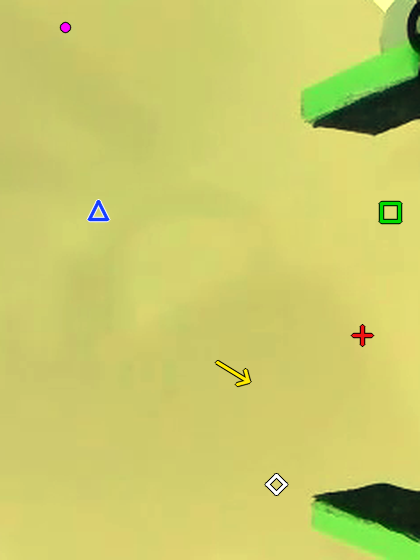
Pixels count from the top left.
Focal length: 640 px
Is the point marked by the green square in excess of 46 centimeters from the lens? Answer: nope
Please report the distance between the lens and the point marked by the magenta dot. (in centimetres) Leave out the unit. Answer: 31.9
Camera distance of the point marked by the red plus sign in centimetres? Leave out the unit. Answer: 33.9
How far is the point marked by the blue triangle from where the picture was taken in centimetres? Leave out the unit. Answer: 32.0
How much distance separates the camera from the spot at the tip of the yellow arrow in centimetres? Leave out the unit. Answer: 33.0
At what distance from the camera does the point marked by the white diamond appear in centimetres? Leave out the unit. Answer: 33.2
